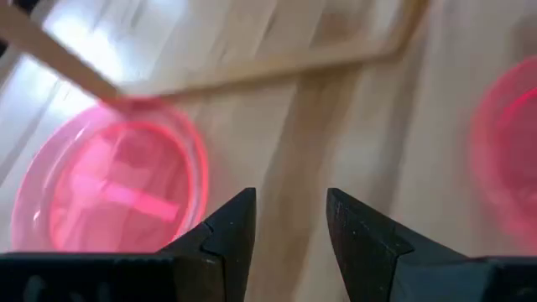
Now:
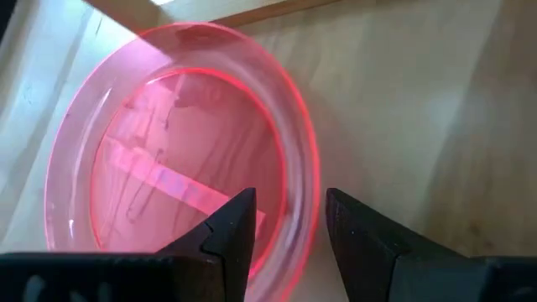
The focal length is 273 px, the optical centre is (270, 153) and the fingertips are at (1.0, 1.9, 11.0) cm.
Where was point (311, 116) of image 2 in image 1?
[207, 157]
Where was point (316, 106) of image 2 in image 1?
[210, 149]
